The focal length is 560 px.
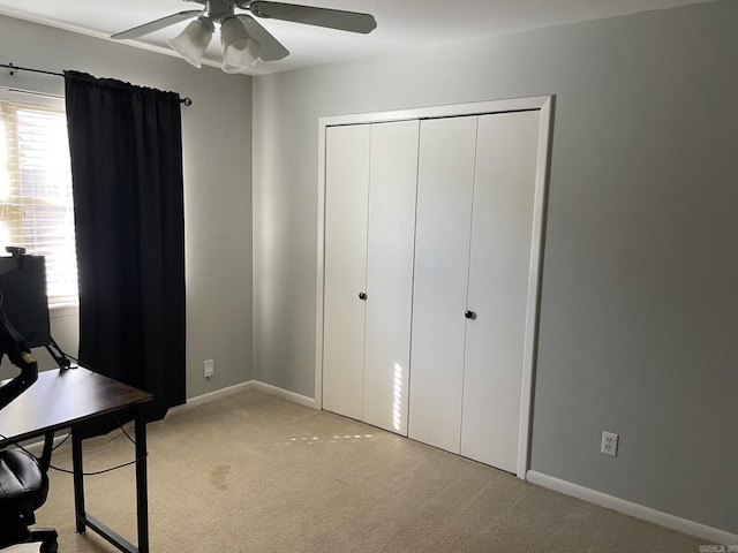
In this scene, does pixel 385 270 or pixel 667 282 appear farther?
pixel 385 270

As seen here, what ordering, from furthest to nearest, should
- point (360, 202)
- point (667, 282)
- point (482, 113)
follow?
point (360, 202) > point (482, 113) > point (667, 282)

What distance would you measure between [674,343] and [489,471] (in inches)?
48.8

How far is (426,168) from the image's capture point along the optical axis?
3344 millimetres

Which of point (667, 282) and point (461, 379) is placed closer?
point (667, 282)

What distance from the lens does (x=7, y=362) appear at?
304cm

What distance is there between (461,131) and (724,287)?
1.54 meters

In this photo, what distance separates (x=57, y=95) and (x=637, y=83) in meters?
3.08

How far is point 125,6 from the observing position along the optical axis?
2.69m

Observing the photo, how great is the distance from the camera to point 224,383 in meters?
4.26

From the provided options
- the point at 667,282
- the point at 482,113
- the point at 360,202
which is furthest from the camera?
the point at 360,202

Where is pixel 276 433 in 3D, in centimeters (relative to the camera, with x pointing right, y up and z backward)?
(-61, -103, -362)

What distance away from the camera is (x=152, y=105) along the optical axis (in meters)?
3.46

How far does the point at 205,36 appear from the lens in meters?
2.02

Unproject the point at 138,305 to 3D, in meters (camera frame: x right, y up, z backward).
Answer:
(-1.45, -0.19, -3.50)

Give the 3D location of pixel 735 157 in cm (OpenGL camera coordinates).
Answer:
(158, 52, -240)

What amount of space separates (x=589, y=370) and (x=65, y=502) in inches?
107

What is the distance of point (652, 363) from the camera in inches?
105

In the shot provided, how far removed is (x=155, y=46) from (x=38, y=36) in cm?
65

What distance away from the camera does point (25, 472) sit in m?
2.04

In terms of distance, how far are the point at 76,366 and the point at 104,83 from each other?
1.72 m

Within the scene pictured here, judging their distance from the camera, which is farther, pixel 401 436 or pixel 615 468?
pixel 401 436

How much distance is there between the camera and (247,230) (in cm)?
427
